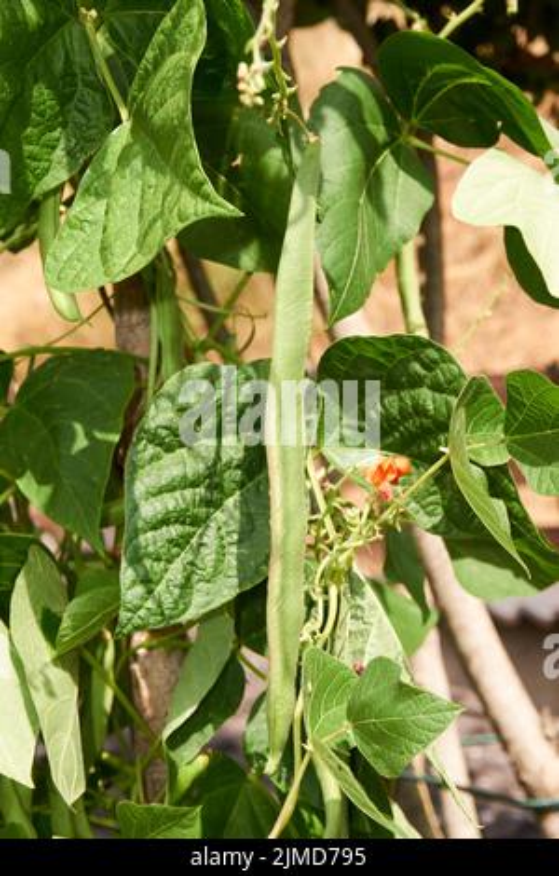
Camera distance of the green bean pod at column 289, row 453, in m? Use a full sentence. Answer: The camera sees the green bean pod at column 289, row 453 at a depth of 0.867 meters.
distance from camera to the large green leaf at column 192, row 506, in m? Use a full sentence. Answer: Measured from the camera, the large green leaf at column 192, row 506 is 0.904 meters away.
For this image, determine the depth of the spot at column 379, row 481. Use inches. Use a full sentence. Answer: Along the camera's viewing axis, the spot at column 379, row 481 is 36.3 inches out.
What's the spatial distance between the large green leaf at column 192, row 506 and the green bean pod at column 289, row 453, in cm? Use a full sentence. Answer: The distance separating the large green leaf at column 192, row 506 and the green bean pod at column 289, row 453 is roughly 5.7 centimeters.
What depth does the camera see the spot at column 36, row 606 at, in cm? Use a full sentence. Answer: The distance between the lens and the spot at column 36, row 606 is 96.3 centimeters.
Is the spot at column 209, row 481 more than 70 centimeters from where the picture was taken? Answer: yep
